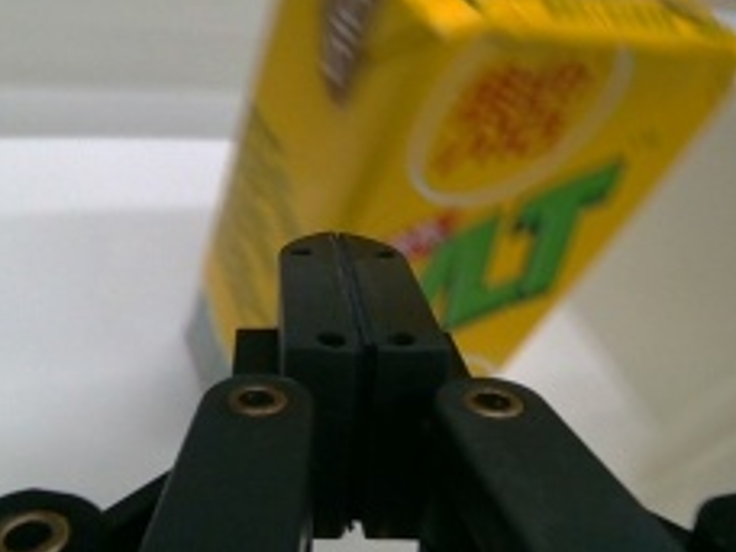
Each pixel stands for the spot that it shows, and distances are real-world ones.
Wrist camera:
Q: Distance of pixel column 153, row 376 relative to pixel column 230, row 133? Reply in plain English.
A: A string stretched from pixel column 230, row 133 to pixel column 153, row 376 would measure 10.5 centimetres.
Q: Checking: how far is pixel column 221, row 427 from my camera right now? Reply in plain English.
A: The camera is separated from pixel column 221, row 427 by 6.7 centimetres.
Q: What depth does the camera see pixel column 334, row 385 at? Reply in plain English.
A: Relative to the camera, pixel column 334, row 385 sits at a depth of 7.8 centimetres.
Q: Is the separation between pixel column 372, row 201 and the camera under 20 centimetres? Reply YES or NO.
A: YES
